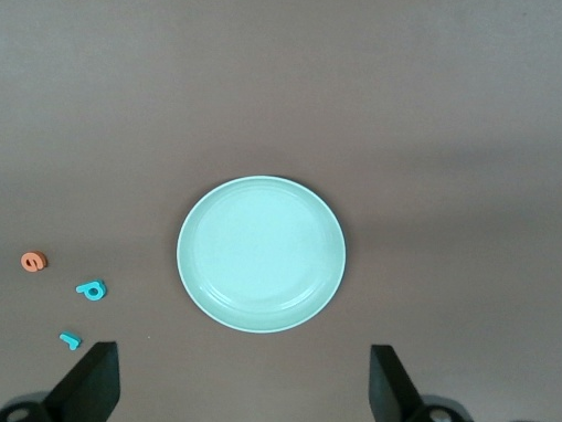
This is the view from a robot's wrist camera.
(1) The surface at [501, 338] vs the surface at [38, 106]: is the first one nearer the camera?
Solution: No
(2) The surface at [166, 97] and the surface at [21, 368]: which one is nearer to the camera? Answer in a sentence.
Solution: It's the surface at [166, 97].
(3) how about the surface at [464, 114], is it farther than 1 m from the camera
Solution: No
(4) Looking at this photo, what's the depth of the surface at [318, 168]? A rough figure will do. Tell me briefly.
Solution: 0.50 m, roughly.
